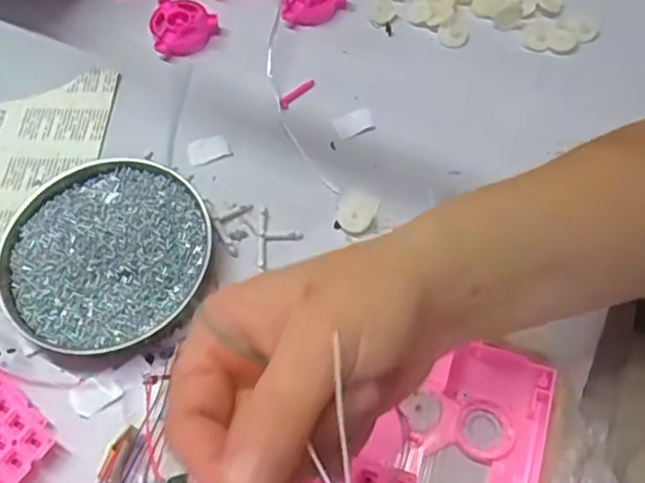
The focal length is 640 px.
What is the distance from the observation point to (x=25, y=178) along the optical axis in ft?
1.518

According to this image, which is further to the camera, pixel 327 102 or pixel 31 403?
pixel 327 102

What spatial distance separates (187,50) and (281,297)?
1.118ft

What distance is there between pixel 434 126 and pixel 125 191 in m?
0.228

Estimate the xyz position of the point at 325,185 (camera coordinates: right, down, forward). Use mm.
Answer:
(2, -39, 445)

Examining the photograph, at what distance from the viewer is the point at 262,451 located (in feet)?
0.603

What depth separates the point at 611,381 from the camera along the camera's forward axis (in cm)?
42.9

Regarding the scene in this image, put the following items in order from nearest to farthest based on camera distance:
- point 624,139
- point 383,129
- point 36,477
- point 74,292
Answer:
1. point 624,139
2. point 36,477
3. point 74,292
4. point 383,129

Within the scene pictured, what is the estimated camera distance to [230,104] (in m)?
0.485

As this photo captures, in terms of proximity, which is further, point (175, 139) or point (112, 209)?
point (175, 139)

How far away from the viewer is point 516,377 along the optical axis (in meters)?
0.344

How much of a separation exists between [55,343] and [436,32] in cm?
36.0

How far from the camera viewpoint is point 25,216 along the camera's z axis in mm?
427

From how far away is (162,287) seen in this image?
40.9 cm

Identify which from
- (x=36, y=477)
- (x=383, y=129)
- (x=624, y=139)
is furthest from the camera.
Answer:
(x=383, y=129)

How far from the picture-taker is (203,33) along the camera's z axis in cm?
50.1

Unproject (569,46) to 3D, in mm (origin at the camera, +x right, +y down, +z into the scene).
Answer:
(192, -152, 492)

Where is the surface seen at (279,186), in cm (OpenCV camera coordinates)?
(-3.0, -3.9, 44.4)

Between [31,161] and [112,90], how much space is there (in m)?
0.083

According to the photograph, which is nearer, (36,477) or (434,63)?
(36,477)

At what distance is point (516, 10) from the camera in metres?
0.500

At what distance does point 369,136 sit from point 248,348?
28.1cm

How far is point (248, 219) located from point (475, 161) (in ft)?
0.553
